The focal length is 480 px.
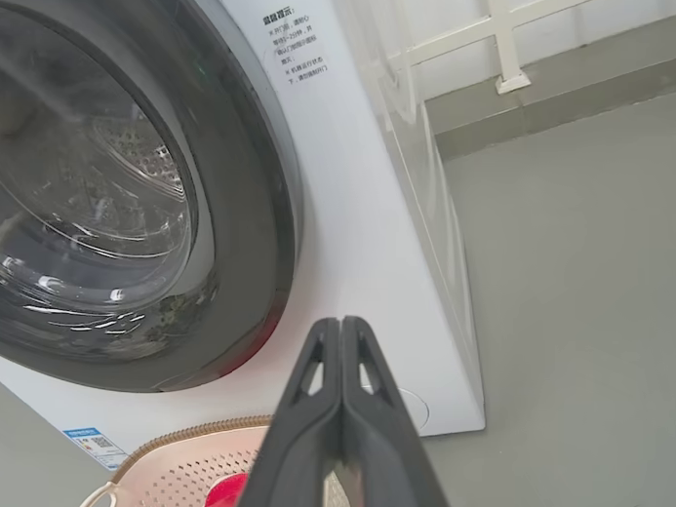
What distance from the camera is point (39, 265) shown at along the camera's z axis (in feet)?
1.569

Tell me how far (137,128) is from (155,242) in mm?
119

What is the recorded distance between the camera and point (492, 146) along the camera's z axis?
3.472ft

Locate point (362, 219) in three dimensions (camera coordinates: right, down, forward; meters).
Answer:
(0.018, -0.025, 0.372)

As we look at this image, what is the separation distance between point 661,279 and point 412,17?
717mm

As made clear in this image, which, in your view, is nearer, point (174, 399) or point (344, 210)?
point (344, 210)

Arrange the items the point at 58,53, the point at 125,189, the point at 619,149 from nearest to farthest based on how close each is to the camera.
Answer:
1. the point at 58,53
2. the point at 125,189
3. the point at 619,149

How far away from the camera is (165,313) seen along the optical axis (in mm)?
435

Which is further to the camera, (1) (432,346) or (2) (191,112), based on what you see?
(1) (432,346)

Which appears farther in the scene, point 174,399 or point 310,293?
point 174,399

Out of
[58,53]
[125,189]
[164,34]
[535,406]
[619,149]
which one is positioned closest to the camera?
[164,34]

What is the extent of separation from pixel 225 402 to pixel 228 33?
39.8cm

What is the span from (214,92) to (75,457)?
75.0 centimetres

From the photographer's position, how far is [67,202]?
17.60 inches

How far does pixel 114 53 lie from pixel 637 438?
551 millimetres

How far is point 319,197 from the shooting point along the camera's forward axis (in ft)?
1.195

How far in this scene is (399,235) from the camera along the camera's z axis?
37.5cm

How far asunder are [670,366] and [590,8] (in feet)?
2.862

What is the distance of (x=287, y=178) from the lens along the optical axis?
31.9 centimetres

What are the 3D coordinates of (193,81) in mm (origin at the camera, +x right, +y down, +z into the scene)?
(-85, -101, 277)

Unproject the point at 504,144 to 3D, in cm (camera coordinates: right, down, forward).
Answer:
(36.3, -23.7, 105.7)

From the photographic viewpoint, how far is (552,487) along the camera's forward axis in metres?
0.458

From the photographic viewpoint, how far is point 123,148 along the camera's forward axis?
0.396 meters
